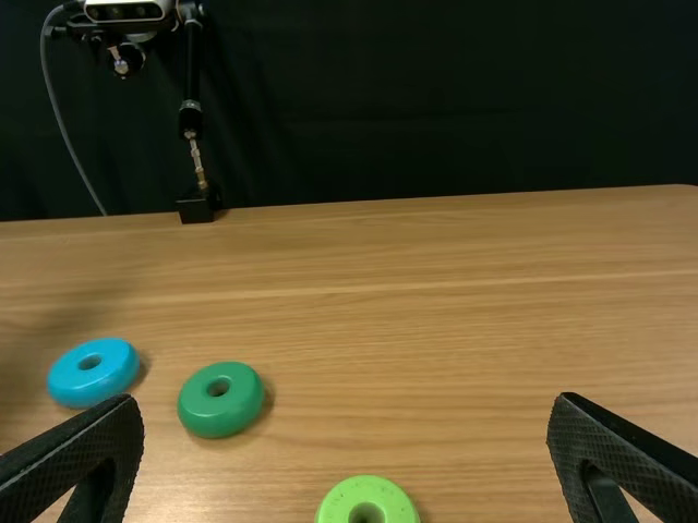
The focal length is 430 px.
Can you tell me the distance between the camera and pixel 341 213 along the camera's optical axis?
0.588 meters

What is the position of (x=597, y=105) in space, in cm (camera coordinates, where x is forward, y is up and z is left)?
(65.8, 24.9, -40.0)

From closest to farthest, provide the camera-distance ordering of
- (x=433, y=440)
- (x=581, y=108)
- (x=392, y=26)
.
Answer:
(x=433, y=440)
(x=392, y=26)
(x=581, y=108)

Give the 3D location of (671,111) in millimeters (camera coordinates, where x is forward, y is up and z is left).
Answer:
(660, 240, -519)

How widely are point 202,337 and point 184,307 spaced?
56 millimetres

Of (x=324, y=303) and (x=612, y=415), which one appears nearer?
(x=612, y=415)

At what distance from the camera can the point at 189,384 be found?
11.67 inches

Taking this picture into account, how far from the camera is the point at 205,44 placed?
63.6 cm

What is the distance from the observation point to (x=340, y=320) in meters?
0.380

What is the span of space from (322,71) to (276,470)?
0.574m

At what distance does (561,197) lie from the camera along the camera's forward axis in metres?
0.580

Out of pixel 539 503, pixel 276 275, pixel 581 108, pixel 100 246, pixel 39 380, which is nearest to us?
pixel 539 503

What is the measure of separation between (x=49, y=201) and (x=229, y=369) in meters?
0.644

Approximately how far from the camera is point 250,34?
24.64 inches

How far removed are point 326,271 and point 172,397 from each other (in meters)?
0.200

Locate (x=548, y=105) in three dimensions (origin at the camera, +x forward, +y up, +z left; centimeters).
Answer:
(65.9, 24.9, -32.3)

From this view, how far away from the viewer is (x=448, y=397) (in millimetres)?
296

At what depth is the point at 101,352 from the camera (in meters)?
0.331

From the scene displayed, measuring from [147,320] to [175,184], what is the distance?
0.386 m

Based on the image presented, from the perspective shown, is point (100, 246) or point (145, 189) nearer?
point (100, 246)

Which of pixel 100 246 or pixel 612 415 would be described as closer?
pixel 612 415

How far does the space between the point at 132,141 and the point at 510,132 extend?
61.5cm

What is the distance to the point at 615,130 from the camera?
2.212ft
